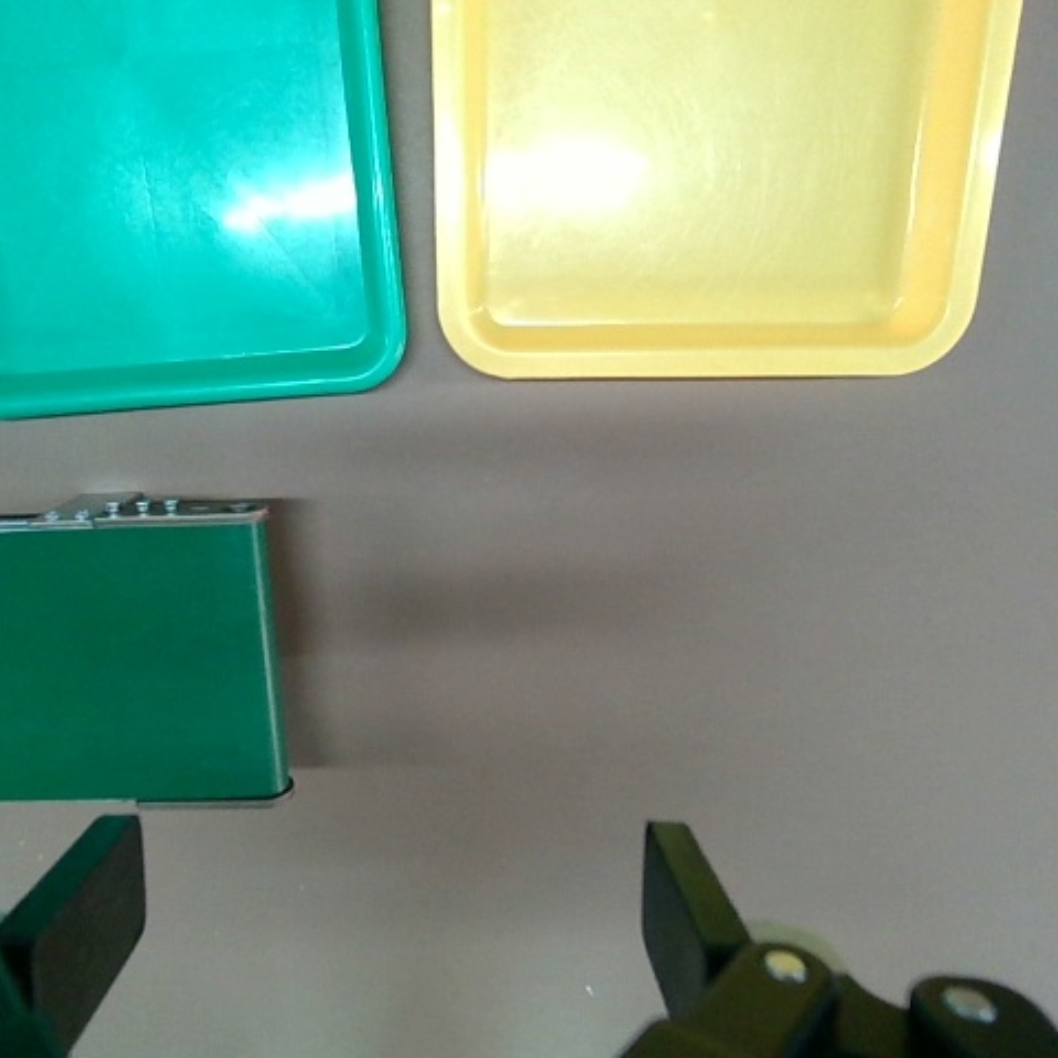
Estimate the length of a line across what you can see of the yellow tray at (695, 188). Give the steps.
Physical span: about 26.7 cm
Opposite edges: (437, 188), (992, 188)
Span in the image = 992 - 437 = 555 px
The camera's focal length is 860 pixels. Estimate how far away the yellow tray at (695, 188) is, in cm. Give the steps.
Distance from the camera = focal length * physical span / span in the image = 860 * 26.7 / 555 = 41.4 cm
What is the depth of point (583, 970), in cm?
56.1
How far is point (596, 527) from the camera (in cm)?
47.8
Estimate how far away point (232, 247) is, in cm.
44.1
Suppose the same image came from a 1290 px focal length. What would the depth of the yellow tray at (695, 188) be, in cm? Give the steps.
Distance from the camera = focal length * physical span / span in the image = 1290 * 26.7 / 555 = 62.1 cm
